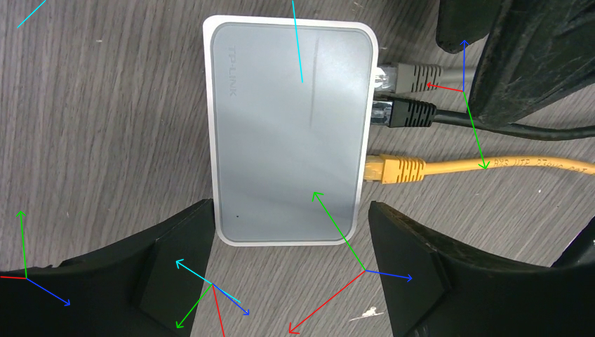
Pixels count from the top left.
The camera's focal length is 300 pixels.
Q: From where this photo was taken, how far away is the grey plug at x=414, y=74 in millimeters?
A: 137
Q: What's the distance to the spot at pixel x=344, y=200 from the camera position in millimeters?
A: 143
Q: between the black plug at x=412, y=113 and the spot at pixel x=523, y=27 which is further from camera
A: black plug at x=412, y=113
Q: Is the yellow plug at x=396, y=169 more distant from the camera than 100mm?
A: Yes
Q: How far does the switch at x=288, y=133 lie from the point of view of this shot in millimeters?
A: 131
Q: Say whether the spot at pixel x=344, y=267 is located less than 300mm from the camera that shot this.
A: Yes
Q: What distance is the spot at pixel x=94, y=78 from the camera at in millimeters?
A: 137
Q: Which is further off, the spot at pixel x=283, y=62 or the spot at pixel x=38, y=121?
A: spot at pixel x=38, y=121
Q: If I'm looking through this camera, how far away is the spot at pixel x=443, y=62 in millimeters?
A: 147
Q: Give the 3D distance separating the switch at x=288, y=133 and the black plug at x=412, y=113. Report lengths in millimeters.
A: 60
